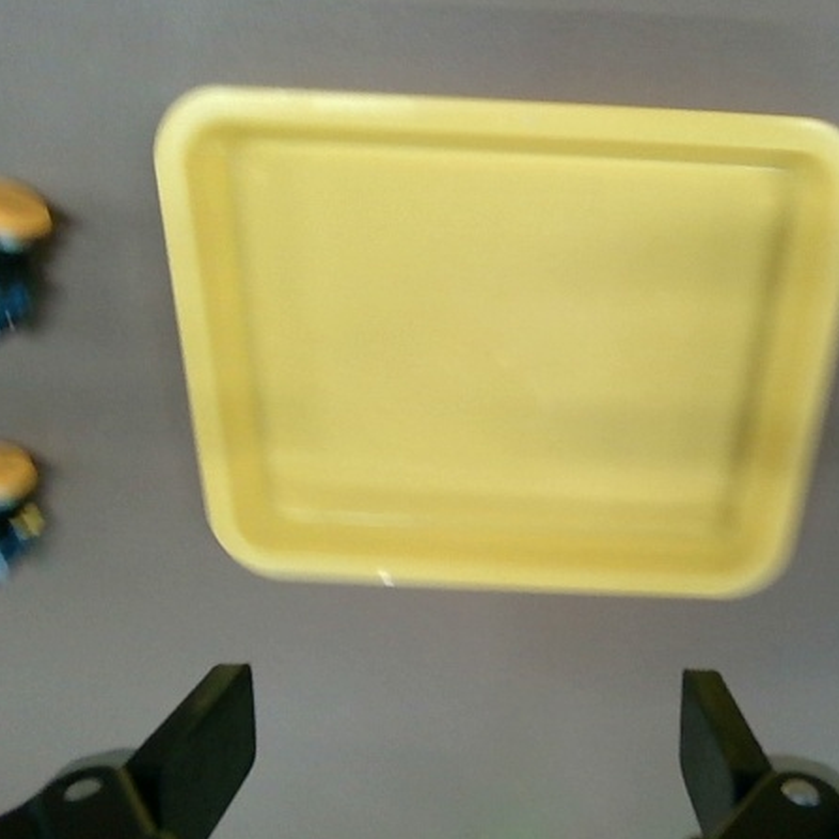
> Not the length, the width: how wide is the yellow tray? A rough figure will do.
34 centimetres
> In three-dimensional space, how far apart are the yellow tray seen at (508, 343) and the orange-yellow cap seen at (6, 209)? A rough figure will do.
26 centimetres
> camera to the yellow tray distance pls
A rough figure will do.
40 centimetres
